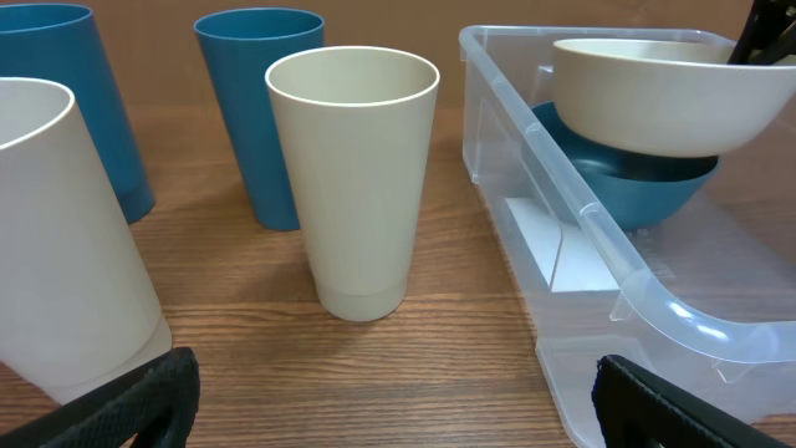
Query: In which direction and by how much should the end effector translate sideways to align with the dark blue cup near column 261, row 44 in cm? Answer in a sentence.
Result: Centering the tool tip on the dark blue cup near column 261, row 44 calls for a sideways translation of 8.7cm left.
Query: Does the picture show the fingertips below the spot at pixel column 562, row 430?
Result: No.
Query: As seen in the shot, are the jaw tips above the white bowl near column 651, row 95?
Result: No.
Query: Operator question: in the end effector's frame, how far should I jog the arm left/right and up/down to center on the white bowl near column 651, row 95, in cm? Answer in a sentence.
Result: To line the gripper up with the white bowl near column 651, row 95 in its own frame, it should move 16.9cm right and 3.2cm up.
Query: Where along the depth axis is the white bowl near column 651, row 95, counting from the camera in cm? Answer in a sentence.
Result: The camera sees the white bowl at a depth of 27.0cm.
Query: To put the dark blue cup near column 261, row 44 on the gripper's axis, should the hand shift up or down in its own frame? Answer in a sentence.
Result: In gripper coordinates, the vertical direction toward the dark blue cup near column 261, row 44 is up.
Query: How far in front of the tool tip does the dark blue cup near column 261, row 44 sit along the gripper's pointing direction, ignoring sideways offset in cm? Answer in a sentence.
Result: Along where the gripper points, the separation between its tips and the dark blue cup near column 261, row 44 is 20.8cm.
